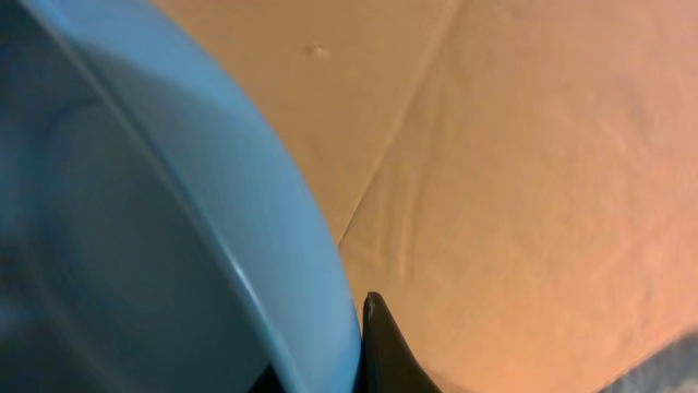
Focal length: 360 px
Prompt: Please tell me the depth of pixel <592, 263> as seen from the camera. Roughly is fine.
Response: 42 centimeters

Prompt: Find the distance between pixel <293, 99> and the camera. Roughly is fine.
Response: 42 centimeters

Prompt: How far into the scene is pixel <541, 120>, counting from the camera? Roughly is fine.
Response: 36 centimeters

Prompt: Of pixel <317, 360> and pixel <363, 96>, which is a longer way from the camera?
Response: pixel <363, 96>

Prompt: Let me know the depth of pixel <649, 150>. Roughly is fine.
Response: 35 centimeters

Prompt: Compute the depth of pixel <693, 262> in camera coordinates. Roughly is fine.
Response: 39 centimeters

